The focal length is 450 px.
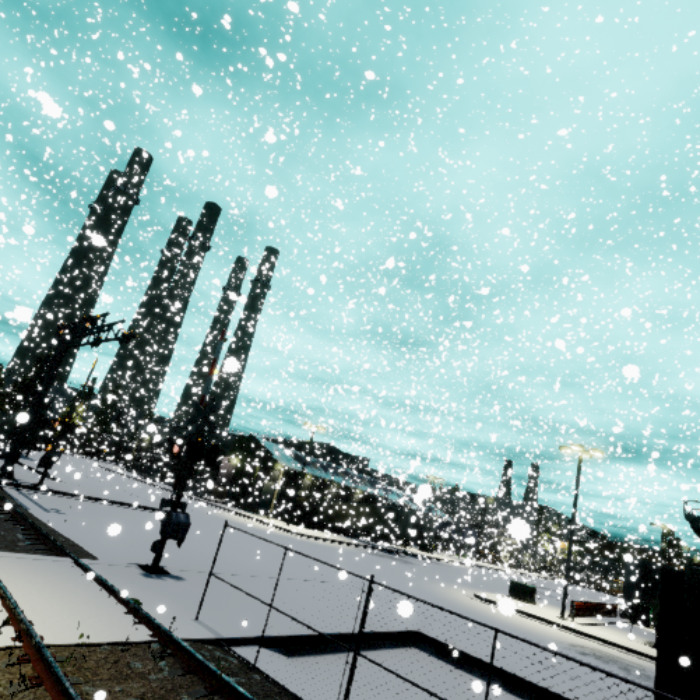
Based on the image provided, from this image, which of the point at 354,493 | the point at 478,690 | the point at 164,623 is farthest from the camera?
the point at 354,493

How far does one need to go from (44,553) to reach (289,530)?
1096 inches

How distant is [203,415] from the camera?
13329mm

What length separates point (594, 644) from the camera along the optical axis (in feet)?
65.9

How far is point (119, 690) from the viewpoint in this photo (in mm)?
5515

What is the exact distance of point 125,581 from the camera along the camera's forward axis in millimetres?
10268

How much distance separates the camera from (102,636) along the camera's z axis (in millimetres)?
6958

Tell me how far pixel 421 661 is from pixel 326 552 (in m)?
19.4

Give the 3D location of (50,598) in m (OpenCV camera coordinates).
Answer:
(-5.64, 4.74, 8.03)

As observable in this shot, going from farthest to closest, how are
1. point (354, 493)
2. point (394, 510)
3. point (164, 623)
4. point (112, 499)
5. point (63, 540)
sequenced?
point (354, 493) → point (394, 510) → point (112, 499) → point (63, 540) → point (164, 623)

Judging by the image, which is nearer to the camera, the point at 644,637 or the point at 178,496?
the point at 178,496

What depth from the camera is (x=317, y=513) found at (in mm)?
49993

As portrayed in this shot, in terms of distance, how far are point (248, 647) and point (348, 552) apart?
27017 millimetres

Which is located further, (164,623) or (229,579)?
(229,579)

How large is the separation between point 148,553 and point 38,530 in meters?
3.57

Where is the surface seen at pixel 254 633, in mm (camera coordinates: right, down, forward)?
(-2017, 6046, 8929)

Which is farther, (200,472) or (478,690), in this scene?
(200,472)

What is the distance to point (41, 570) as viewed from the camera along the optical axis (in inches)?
375

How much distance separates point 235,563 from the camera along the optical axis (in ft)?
57.3

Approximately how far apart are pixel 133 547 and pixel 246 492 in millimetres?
34201

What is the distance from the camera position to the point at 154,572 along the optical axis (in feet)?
38.4

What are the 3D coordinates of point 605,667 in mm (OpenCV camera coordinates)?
(9556, 11990, 15747)

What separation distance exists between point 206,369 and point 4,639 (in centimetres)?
768
